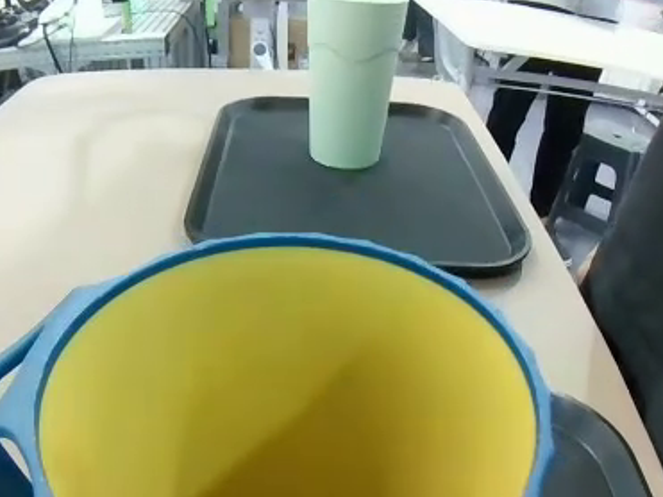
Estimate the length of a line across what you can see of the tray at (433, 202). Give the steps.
Actual size ~ 27.6 cm
Opposite edges: (205, 160), (511, 200)
Apparent size = sqrt((511 - 205)**2 + (200 - 160)**2) = 309 px
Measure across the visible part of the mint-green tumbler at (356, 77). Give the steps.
Actual size ~ 7.1 cm
Opposite edges: (311, 77), (392, 77)
Apparent size = 392 - 311 = 81 px
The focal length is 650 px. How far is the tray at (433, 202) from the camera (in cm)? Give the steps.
Depth = focal length * actual size / apparent size = 650 * 27.6 / 309 = 58.1 cm
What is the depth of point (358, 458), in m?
0.15
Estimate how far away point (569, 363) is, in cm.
38.6
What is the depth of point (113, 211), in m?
0.51
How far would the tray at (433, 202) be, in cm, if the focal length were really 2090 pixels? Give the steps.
Depth = focal length * actual size / apparent size = 2090 * 27.6 / 309 = 186.7 cm
